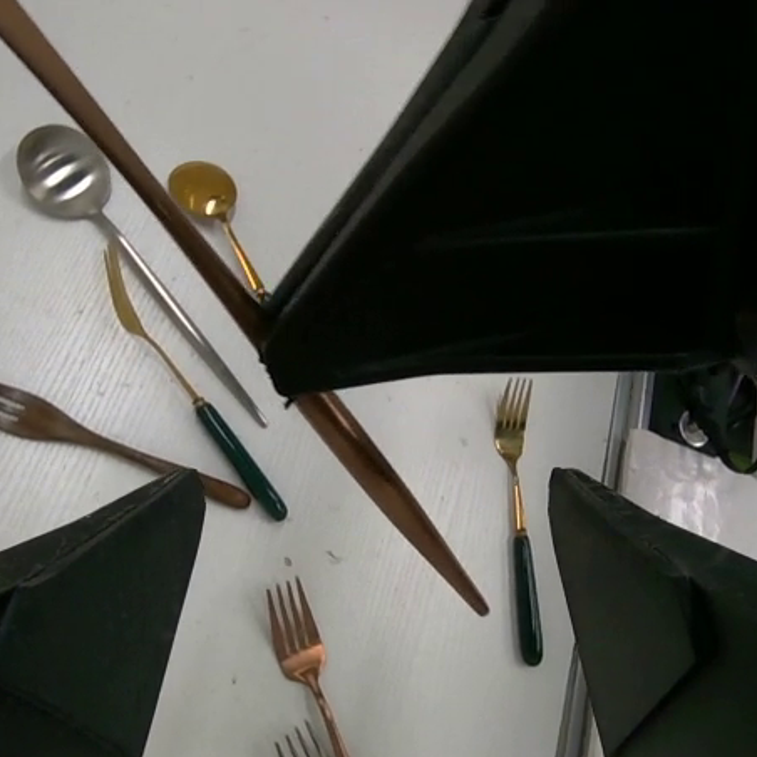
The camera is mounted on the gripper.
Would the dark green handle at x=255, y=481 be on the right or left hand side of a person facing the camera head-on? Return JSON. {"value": "right"}
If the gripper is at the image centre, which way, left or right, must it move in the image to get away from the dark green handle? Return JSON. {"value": "right"}
